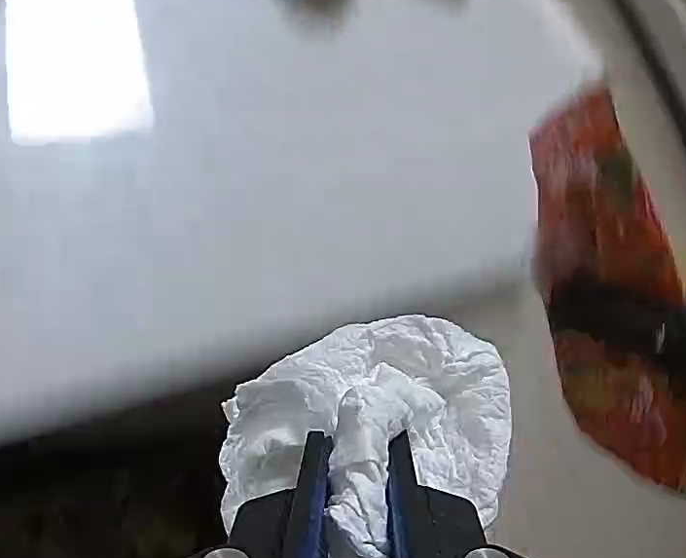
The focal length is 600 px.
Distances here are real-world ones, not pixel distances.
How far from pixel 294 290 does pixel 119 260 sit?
81 mm

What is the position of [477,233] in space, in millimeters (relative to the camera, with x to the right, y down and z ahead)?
(80, -28, 349)

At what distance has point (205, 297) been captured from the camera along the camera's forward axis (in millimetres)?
247

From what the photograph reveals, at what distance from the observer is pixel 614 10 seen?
2.492 m

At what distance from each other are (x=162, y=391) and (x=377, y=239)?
0.441ft

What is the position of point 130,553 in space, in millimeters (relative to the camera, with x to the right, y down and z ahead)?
(-294, 372, 722)

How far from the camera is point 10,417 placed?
191 mm

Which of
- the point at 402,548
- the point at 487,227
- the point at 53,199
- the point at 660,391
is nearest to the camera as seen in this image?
the point at 402,548

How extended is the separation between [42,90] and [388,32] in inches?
8.75

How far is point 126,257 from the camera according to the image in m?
0.233

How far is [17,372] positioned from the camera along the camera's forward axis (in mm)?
196

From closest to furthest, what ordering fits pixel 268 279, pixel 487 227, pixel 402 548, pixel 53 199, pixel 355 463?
pixel 402 548 < pixel 355 463 < pixel 53 199 < pixel 268 279 < pixel 487 227

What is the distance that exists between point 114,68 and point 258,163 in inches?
3.29

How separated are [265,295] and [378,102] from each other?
5.64 inches

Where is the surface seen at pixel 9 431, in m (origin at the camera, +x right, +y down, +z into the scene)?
(-0.125, 0.055, 0.194)

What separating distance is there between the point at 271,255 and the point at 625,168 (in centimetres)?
15.8

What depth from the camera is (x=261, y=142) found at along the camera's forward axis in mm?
284

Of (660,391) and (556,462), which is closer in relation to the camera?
(660,391)

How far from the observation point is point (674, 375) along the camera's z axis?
0.167 m

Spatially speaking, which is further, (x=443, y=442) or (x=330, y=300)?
(x=330, y=300)

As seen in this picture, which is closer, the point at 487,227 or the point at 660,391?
the point at 660,391

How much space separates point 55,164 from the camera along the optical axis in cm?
22.6

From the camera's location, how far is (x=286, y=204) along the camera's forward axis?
28.2cm
